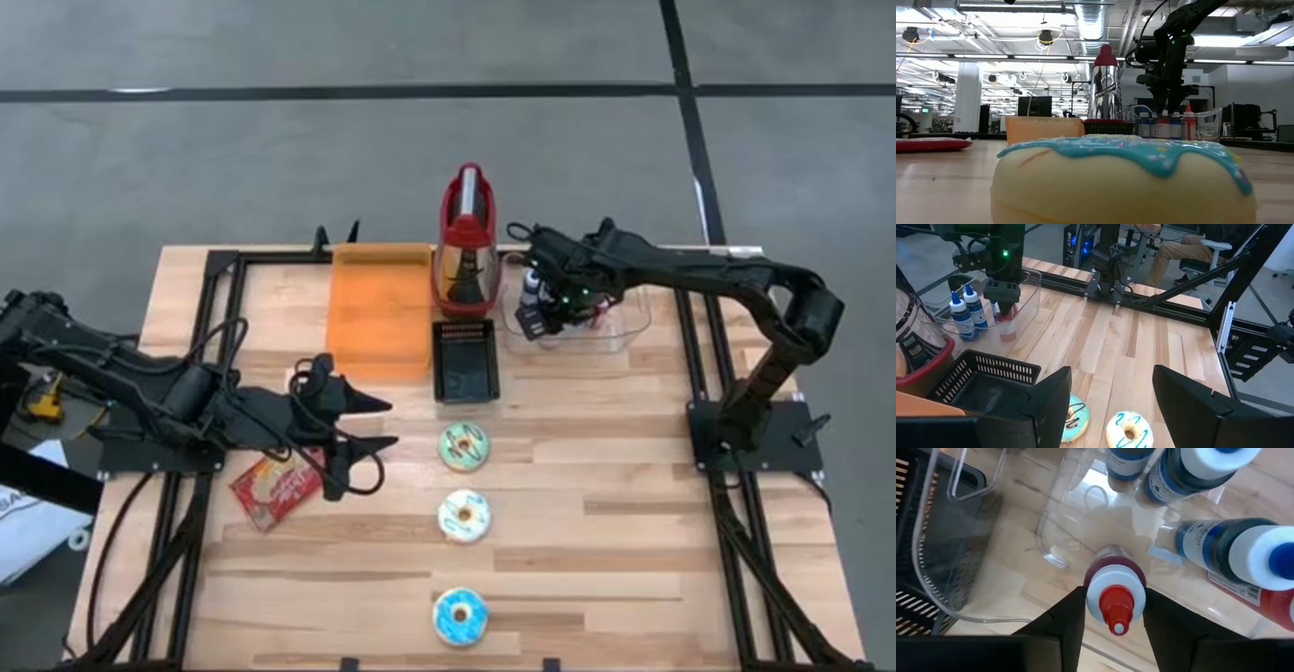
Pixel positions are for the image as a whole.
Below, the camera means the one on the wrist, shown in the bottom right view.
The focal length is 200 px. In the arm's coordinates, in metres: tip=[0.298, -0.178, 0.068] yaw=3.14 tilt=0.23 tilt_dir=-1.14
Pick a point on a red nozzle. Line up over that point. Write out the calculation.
Red nozzle: at (1115, 600)
Where the gripper would land: (1115, 595)
Offset right in the image ≈ 0.001 m
Offset up in the image ≈ 0.006 m (measured parallel to the ground, though from here the point appears below the landing spot)
Image right, in the arm's axes = (cos(yaw), sin(yaw)) = (cos(3.14), sin(3.14)) = (-1.000, 0.002)
Image up, in the arm's axes = (-sin(yaw), cos(yaw)) = (-0.002, -1.000)
Move = offset right · image right + offset up · image up = 0.001 · (-1.000, 0.002) + 0.006 · (-0.002, -1.000) = (-0.001, -0.006) m
Target = tip + move = (0.298, -0.178) + (-0.001, -0.006) = (0.297, -0.184) m
Distance to move = √((-0.001)² + (-0.006)²) = 0.006 m
Lined up to begin with (within 0.02 m)? 0.006 < 0.02, so yes
